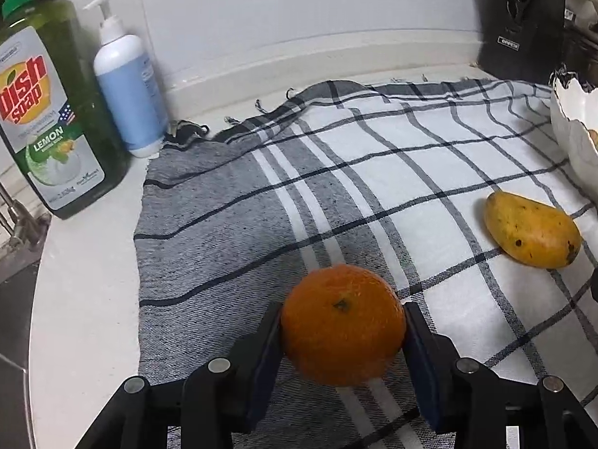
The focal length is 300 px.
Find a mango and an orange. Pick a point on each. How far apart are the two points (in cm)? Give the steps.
Mango: at (534, 233), depth ≈ 16.1 cm
Orange: at (341, 318), depth ≈ 9.4 cm
Gap in the image plane ≈ 12.4 cm
Depth gap = 16.1 - 9.4 = 6.7 cm
Total distance = √(gap in the image plane² + depth gap²) = √(12.4² + 6.7²) = 14.1 cm
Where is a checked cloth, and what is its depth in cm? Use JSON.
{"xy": [382, 177], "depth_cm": 23.7}
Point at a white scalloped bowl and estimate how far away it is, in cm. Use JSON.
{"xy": [577, 109], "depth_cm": 27.5}
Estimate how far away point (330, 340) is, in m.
0.091
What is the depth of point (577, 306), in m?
0.157
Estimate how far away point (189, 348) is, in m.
0.145
